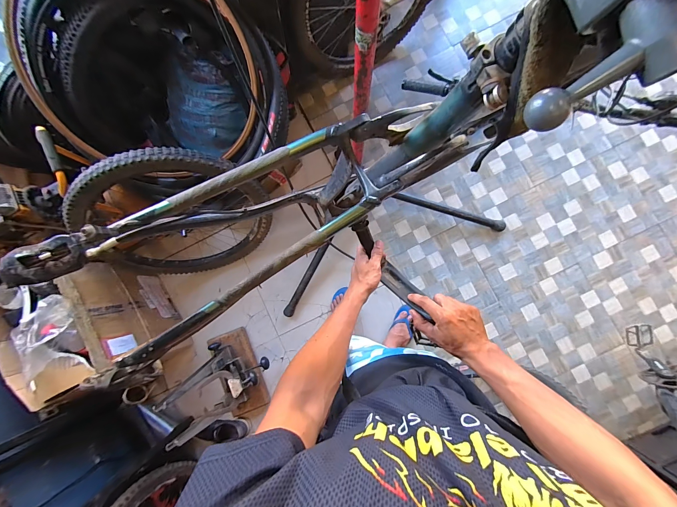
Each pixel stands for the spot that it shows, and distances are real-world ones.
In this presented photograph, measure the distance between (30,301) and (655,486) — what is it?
146.6cm

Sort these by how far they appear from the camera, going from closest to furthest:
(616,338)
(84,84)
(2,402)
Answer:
(84,84) → (2,402) → (616,338)

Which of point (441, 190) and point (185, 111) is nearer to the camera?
point (185, 111)

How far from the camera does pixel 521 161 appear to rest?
4.430ft

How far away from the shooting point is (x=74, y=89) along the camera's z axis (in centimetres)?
84.8

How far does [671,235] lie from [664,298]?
28.2 cm

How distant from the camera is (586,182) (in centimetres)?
132.5

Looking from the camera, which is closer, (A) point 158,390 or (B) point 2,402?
(B) point 2,402

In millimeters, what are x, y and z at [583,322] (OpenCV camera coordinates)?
(1065, 299, 1272)

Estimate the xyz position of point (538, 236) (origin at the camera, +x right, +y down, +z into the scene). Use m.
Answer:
(0.901, -0.075, 1.318)

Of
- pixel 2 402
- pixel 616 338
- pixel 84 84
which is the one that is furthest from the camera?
pixel 616 338

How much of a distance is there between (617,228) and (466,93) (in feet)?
4.98

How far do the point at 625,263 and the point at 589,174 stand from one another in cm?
42.2

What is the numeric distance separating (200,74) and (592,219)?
1.68 m

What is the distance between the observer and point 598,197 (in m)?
1.31

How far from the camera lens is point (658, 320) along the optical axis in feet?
4.13

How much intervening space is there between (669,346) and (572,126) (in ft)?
3.40

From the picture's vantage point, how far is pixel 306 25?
108.8 cm

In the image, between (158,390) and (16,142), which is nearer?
(16,142)

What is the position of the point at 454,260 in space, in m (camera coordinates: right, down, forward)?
(0.531, 0.030, 1.338)

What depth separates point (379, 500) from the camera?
207mm

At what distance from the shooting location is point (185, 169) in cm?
88.9

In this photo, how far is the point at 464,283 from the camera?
132.8 centimetres
